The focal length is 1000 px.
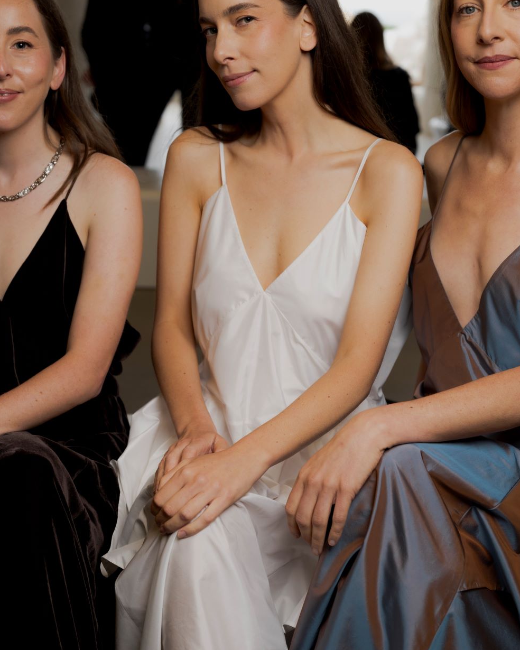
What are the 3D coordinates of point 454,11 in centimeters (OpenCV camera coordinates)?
(37, -60, 188)

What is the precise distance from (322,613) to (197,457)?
1.12 ft

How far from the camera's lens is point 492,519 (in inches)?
64.3

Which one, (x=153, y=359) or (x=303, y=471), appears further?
(x=153, y=359)

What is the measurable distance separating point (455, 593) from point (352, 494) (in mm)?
217

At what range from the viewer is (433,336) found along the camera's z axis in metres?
1.93

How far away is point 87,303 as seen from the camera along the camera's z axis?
196cm

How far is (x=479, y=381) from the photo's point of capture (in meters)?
1.72

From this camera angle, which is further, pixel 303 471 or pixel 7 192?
pixel 7 192

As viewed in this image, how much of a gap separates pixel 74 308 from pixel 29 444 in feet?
1.13

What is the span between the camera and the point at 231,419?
6.40 feet

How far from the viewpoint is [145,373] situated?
4175 millimetres

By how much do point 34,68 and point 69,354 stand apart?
58cm

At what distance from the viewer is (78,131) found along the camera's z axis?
7.01ft

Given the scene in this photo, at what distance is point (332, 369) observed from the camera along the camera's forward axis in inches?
73.9

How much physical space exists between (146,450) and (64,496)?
303 mm

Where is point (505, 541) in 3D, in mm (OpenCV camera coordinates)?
(397, 350, 1619)

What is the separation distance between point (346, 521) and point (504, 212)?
675 mm

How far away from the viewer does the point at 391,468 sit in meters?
1.61

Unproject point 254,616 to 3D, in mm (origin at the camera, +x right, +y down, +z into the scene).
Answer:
(-8, 468, 1613)
